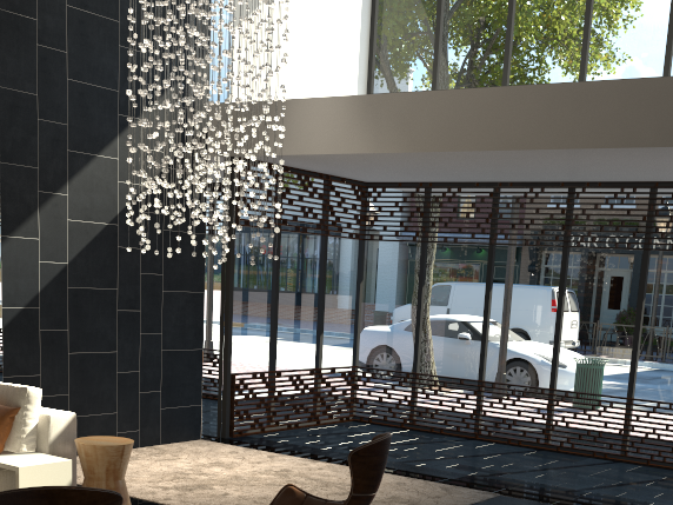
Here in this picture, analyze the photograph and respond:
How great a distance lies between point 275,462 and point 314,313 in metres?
2.82

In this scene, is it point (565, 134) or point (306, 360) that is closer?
point (565, 134)

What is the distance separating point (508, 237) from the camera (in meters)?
11.3

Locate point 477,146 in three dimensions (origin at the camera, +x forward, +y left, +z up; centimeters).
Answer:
(891, -118, 85)

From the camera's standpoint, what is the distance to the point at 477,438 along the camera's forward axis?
11.2 m

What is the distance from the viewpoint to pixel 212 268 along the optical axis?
1036 cm

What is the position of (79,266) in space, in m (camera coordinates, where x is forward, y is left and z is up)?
(9.03, 2.21, -0.14)

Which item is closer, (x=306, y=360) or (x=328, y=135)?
(x=328, y=135)

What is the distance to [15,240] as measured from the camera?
8.52 m

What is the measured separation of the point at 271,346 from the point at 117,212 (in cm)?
247

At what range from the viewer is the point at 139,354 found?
377 inches

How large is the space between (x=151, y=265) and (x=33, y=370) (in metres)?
1.61

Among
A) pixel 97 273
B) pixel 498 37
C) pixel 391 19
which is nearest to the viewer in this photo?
pixel 97 273

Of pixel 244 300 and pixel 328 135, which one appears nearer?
pixel 328 135

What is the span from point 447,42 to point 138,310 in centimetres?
470

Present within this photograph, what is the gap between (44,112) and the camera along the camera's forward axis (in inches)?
345

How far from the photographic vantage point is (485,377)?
445 inches

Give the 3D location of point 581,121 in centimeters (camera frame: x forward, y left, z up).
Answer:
(838, -193, 99)

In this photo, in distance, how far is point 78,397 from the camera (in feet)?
29.5

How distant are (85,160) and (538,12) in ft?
16.4

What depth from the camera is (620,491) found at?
8647mm

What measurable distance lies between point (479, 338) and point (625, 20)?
136 inches

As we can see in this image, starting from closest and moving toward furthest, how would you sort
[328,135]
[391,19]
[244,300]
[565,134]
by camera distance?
1. [565,134]
2. [328,135]
3. [244,300]
4. [391,19]
